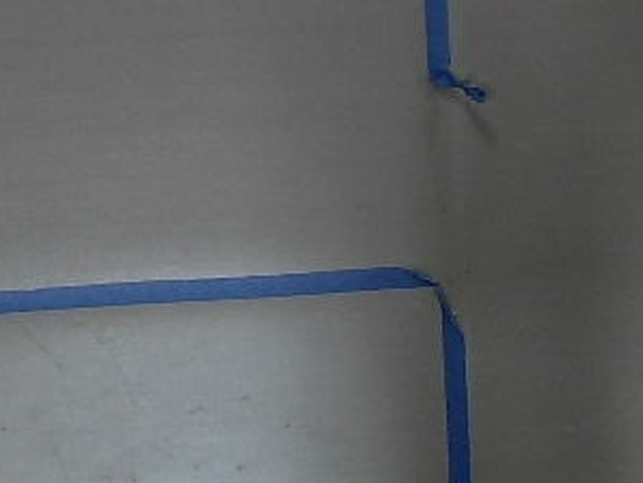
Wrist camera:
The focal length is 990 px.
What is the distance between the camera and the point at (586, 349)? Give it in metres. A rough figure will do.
I'd estimate 0.44 m.
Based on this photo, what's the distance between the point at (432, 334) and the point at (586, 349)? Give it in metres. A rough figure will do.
I get 0.07 m.
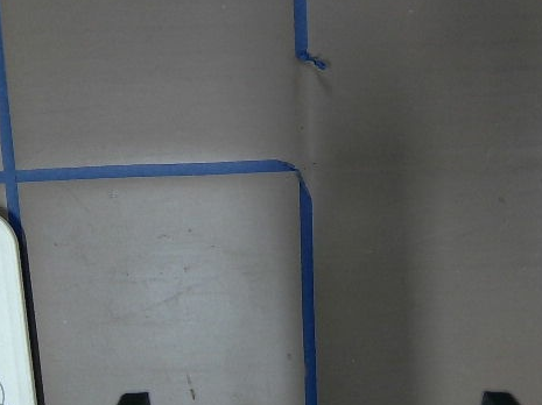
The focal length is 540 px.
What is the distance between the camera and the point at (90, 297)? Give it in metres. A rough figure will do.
I'd estimate 0.46 m.
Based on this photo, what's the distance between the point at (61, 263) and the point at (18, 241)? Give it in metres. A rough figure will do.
I get 0.04 m.
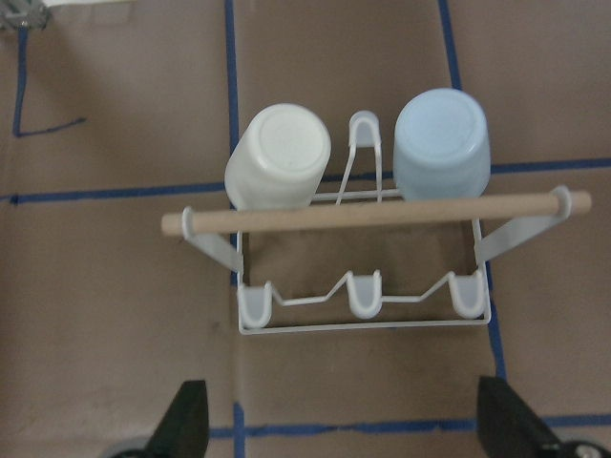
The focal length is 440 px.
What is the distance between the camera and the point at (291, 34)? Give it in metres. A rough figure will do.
I'd estimate 0.45 m.
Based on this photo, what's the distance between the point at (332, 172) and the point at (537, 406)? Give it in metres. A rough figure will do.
I get 0.29 m.
